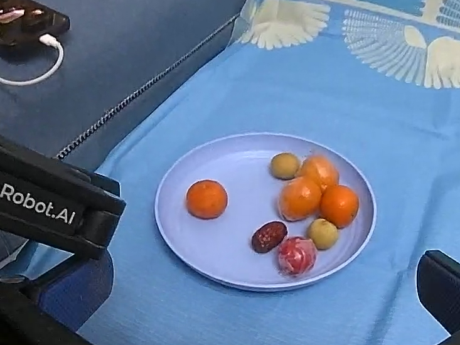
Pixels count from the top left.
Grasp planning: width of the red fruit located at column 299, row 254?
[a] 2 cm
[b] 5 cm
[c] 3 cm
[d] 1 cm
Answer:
[c] 3 cm
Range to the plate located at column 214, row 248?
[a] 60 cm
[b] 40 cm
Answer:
[b] 40 cm
